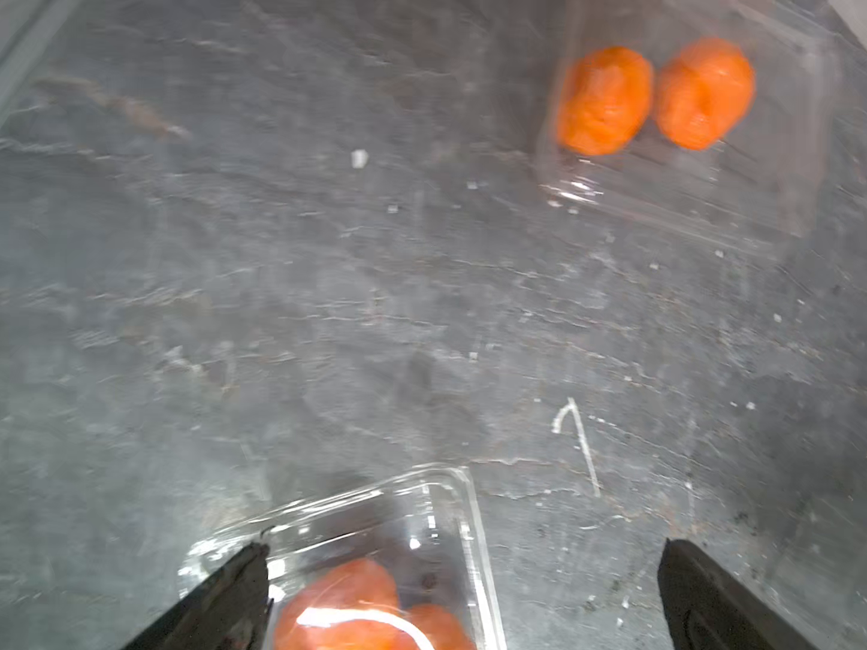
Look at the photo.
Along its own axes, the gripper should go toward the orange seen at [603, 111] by seventy-seven millimetres right and ninety-five millimetres up.
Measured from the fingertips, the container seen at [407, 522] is one hundred seventy-two millimetres away.
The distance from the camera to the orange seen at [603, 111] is two hundred twenty-seven millimetres.
